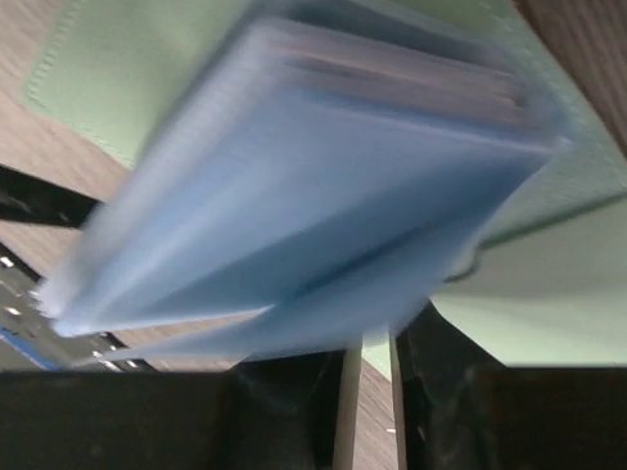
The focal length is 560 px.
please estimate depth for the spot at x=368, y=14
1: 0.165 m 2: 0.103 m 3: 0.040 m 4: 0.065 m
2: 0.103 m

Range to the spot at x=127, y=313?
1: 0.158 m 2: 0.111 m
2: 0.111 m

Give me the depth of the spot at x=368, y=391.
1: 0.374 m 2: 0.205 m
2: 0.205 m

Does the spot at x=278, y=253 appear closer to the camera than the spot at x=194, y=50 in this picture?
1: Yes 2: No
1: Yes

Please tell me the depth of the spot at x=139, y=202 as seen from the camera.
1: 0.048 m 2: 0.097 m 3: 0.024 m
2: 0.097 m

